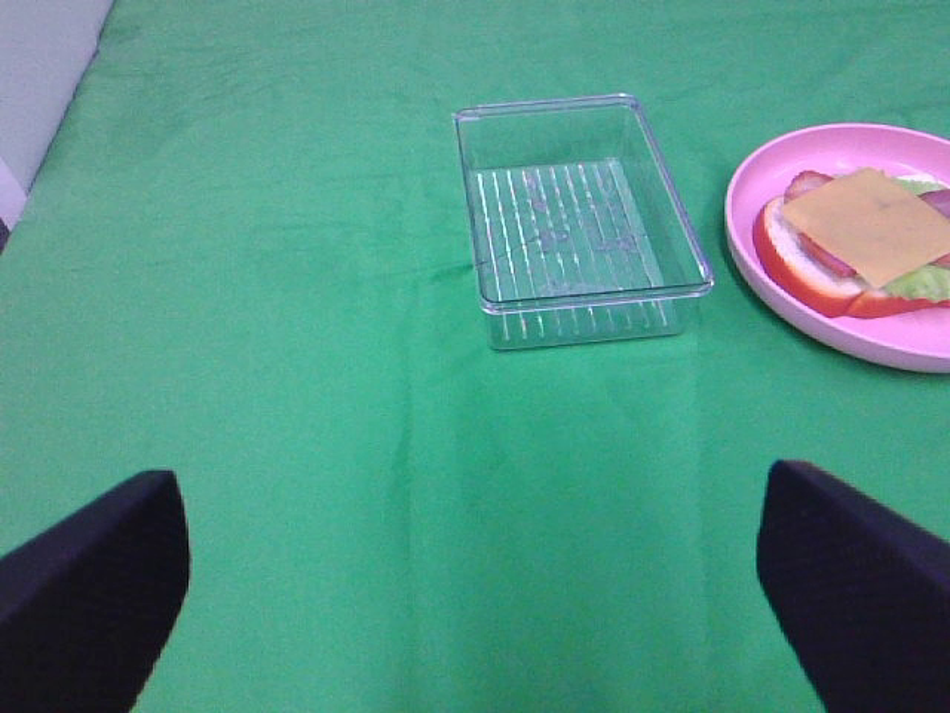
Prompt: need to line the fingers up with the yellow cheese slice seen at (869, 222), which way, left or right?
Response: right

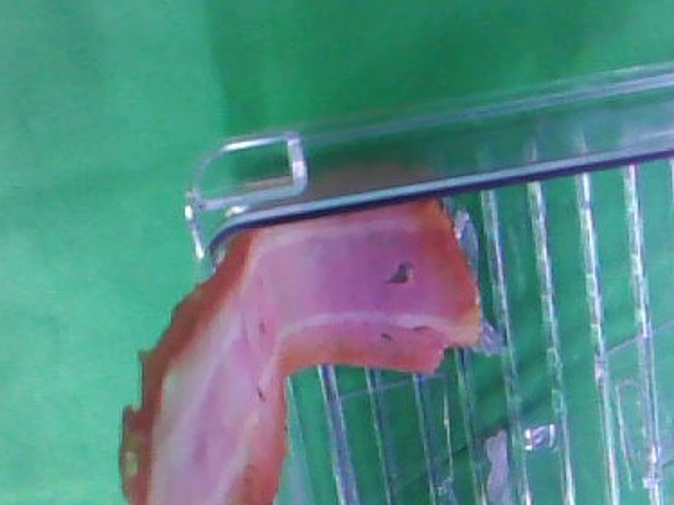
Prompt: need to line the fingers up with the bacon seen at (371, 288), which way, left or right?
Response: right

